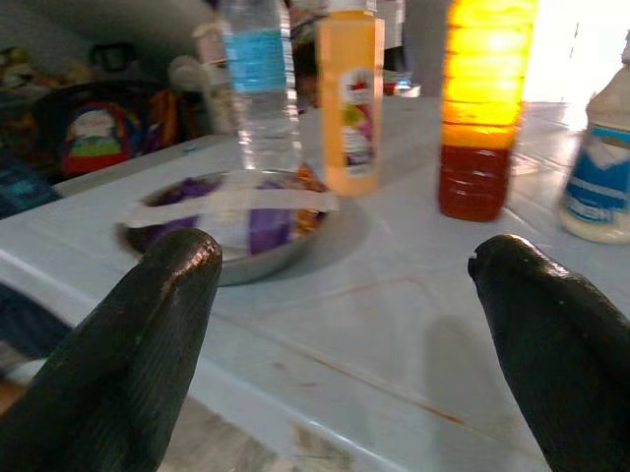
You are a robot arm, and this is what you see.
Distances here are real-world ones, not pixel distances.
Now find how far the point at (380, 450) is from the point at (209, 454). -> 0.933m
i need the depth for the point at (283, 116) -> 0.396m
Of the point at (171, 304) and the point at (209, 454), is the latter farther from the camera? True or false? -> True
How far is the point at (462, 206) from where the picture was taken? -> 0.329m
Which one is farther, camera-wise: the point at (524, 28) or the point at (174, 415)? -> The point at (524, 28)
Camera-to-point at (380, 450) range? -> 0.156m
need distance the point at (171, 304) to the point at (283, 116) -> 0.351m
